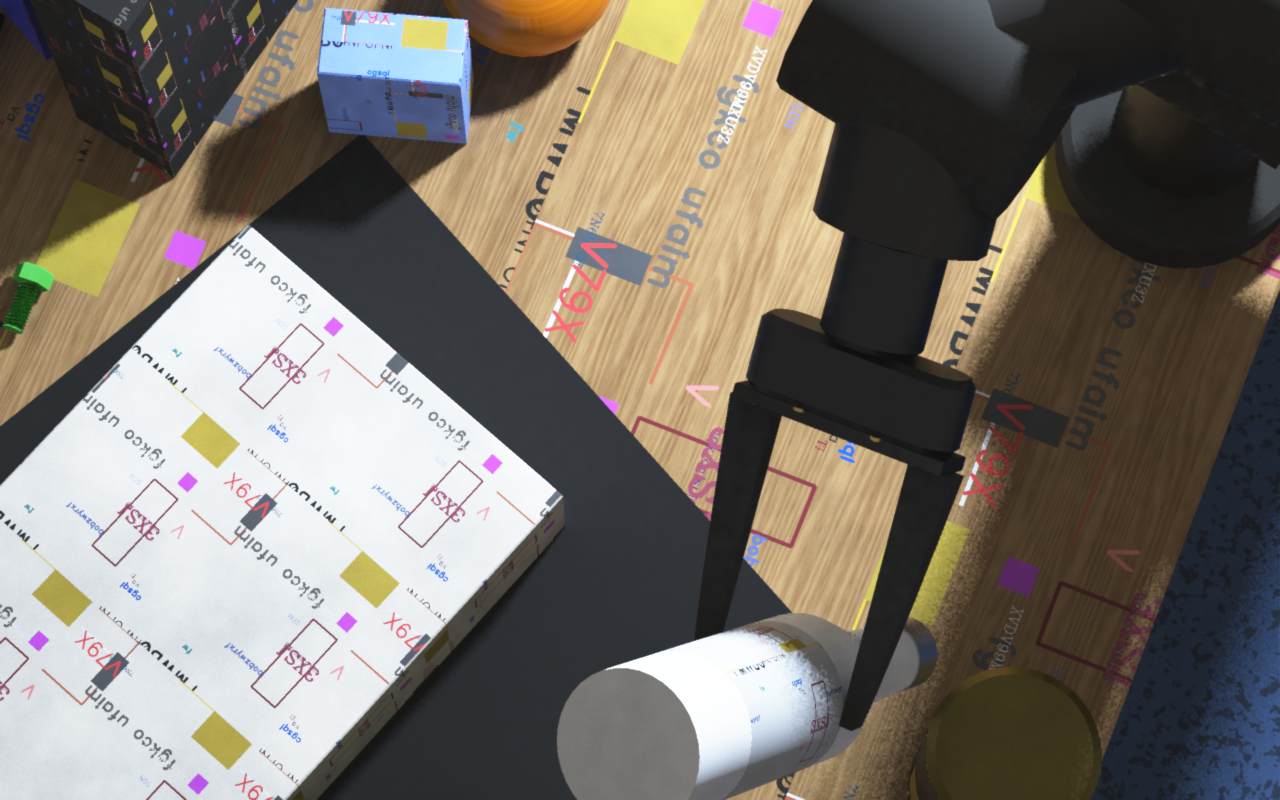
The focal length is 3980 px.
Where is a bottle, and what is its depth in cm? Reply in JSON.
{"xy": [724, 710], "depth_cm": 145.7}
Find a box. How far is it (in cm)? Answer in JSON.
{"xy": [396, 75], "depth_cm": 176.5}
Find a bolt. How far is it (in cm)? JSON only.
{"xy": [26, 294], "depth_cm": 181.1}
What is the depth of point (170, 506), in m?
1.735
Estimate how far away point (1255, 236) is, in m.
1.807
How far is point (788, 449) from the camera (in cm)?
180.7
